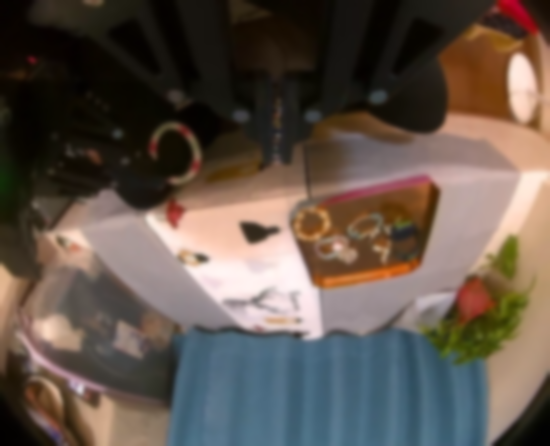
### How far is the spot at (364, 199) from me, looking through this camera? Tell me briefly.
I'd estimate 12.1 inches.

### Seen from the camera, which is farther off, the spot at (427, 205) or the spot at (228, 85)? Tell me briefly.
It would be the spot at (427, 205).

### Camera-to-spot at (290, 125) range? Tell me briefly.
Depth: 3.3 inches.

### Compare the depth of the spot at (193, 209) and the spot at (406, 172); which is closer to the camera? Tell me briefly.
Pretty sure it's the spot at (406, 172).

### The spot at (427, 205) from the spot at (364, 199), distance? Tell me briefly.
Close to 5.0 inches.

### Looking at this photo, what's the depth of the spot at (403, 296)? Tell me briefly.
20.7 inches from the camera.

